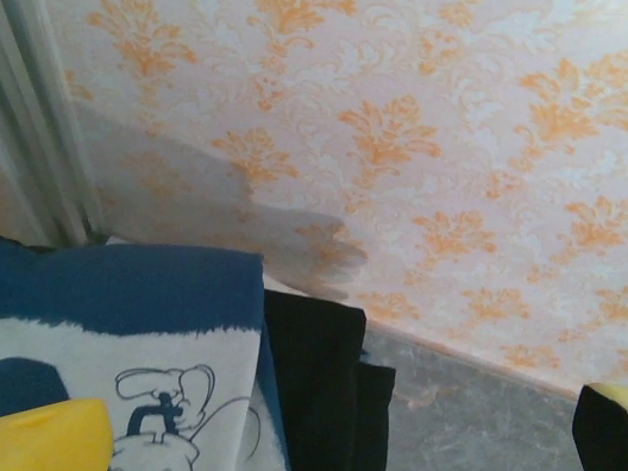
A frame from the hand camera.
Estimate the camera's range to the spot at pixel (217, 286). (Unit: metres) 0.280 m.
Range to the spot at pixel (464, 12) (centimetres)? 19.2 cm.
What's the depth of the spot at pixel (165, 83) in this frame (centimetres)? 27.5 cm.
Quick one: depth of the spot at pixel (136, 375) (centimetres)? 25.1 cm.
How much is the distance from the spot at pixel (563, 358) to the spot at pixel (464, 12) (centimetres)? 33.8 cm.
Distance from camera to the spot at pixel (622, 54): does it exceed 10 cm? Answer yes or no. Yes.
